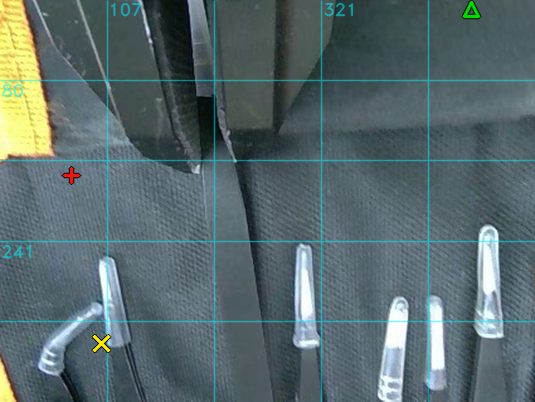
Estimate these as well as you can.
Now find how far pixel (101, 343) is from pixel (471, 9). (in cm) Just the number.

11.3

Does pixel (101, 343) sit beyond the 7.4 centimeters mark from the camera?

yep

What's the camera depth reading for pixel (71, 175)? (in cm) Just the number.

11.4

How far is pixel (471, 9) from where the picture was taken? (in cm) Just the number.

9.2

